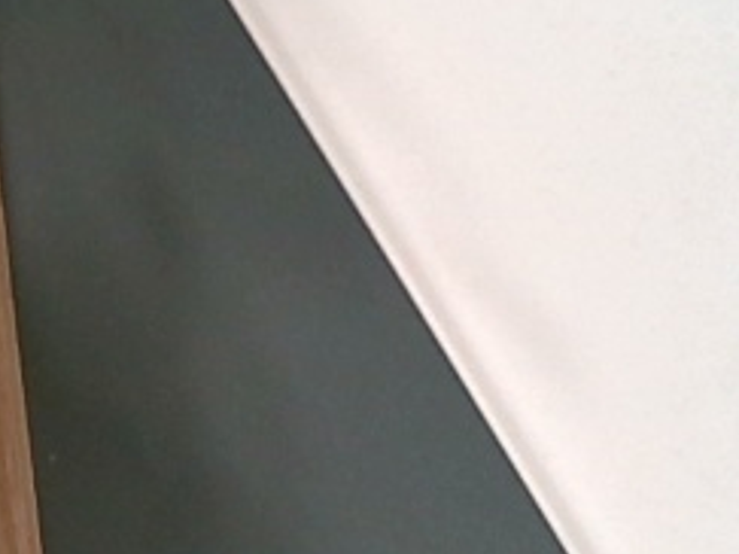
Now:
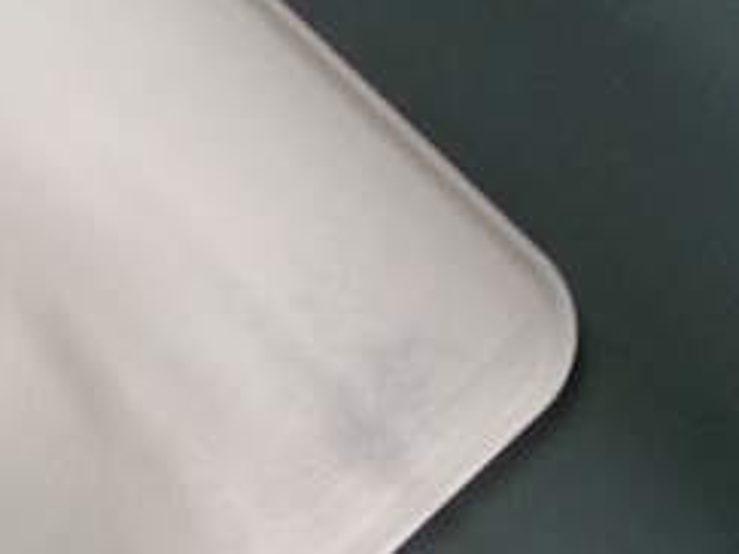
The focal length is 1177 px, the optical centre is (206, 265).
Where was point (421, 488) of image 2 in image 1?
out of view
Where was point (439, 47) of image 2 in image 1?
out of view
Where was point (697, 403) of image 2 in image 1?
out of view
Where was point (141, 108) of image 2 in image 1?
out of view
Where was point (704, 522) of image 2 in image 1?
out of view
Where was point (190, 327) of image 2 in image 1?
out of view
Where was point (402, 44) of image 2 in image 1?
out of view
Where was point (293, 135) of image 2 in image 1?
out of view
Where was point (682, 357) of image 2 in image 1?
out of view
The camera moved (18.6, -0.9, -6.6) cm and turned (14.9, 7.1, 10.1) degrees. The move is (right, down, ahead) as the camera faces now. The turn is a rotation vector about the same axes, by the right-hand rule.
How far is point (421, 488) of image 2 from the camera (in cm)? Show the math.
Same point in image 1: out of view, so can't triangulate
Depth by eye: about 39.1 cm
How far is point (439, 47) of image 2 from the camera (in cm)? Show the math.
Same point in image 1: out of view, so can't triangulate
Depth by eye: about 40.8 cm
